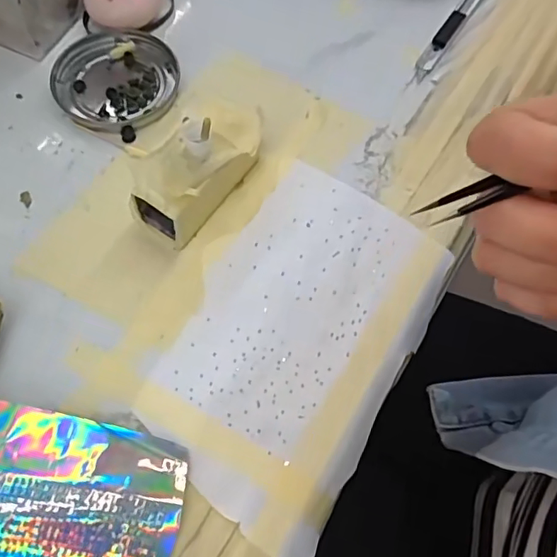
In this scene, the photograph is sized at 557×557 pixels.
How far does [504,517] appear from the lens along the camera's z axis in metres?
0.340

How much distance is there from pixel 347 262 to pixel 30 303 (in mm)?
171

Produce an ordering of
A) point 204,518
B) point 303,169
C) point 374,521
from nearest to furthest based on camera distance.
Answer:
point 204,518
point 303,169
point 374,521

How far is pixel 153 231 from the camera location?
0.972ft

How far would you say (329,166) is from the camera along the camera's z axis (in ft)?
1.072

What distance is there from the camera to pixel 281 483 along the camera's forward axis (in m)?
0.243

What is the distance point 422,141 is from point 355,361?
148 millimetres

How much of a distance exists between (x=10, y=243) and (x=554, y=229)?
0.260 m

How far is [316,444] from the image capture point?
0.828 feet

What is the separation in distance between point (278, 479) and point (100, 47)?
11.62 inches

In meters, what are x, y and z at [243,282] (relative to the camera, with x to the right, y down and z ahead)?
(-0.020, 0.003, 0.287)

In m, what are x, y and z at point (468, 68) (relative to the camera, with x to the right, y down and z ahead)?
(0.120, -0.133, 0.357)

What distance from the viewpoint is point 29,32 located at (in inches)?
13.44

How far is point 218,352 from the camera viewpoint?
0.270 meters

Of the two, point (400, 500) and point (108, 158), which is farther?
point (400, 500)

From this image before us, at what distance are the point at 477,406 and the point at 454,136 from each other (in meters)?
0.221

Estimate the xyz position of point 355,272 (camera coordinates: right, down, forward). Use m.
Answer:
(0.041, -0.003, 0.295)

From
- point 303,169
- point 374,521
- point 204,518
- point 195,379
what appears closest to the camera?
point 204,518

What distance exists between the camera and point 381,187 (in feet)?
1.060

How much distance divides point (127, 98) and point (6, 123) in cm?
7.6

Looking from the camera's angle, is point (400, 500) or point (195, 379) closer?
point (195, 379)

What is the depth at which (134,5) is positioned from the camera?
1.148ft

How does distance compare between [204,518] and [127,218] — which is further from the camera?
[127,218]
